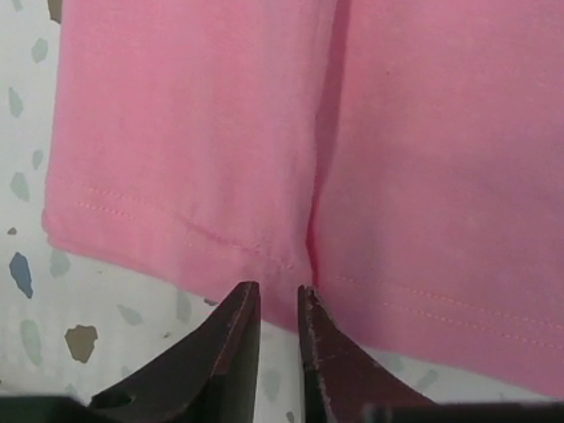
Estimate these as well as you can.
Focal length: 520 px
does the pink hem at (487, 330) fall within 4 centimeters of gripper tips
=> No.
